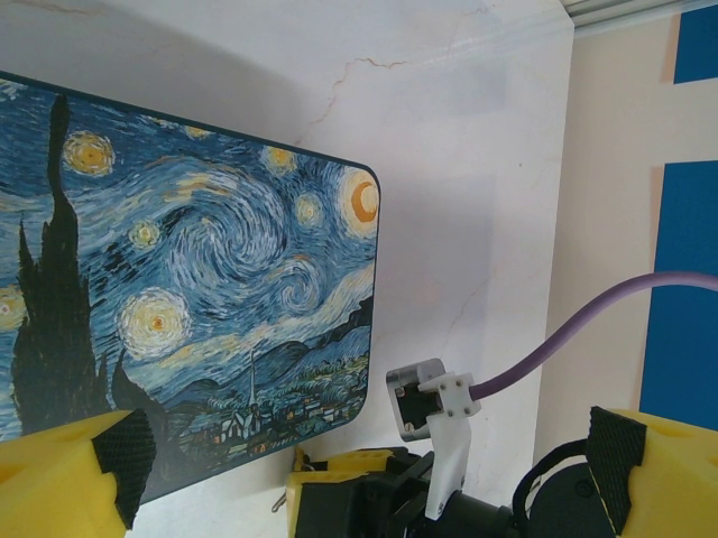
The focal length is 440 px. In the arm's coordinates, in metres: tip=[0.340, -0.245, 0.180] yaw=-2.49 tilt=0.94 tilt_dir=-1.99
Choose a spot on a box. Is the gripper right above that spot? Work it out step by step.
Box: pixel (191, 280)
Where the gripper would land: (173, 359)
Offset right in the image ≈ 0.007 m
Offset up in the image ≈ 0.026 m
Image right, in the arm's axes = (cos(yaw), sin(yaw)) = (cos(-2.49), sin(-2.49)) = (-0.795, -0.606)
Image up, in the arm's axes = (-sin(yaw), cos(yaw)) = (0.606, -0.795)
Move = offset right × image right + offset up × image up = 0.007 × (-0.795, -0.606) + 0.026 × (0.606, -0.795) = (0.010, -0.025) m
New position = tip + move = (0.340, -0.245) + (0.010, -0.025) = (0.350, -0.270) m
Length of the move = √(0.010² + (-0.025)²) = 0.027 m
Lined up (within 0.02 m)? 0.027 ≥ 0.02, so no
